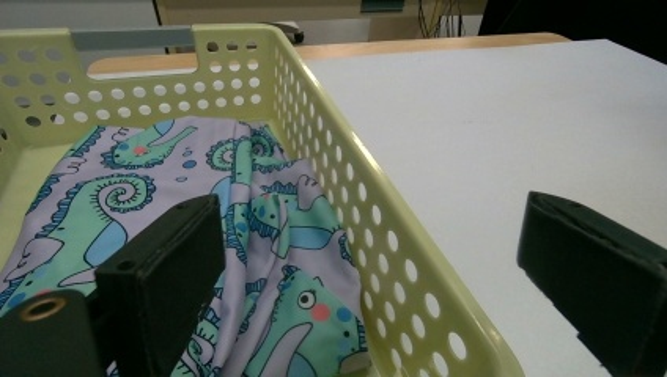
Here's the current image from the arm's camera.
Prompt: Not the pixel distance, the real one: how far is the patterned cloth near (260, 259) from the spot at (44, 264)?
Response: 0.094 m

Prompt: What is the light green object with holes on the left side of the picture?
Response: A plastic basket

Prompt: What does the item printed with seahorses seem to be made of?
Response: It seems to be made of soft fabric.

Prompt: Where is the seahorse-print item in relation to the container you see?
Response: The seahorse-print item is lying inside the container.

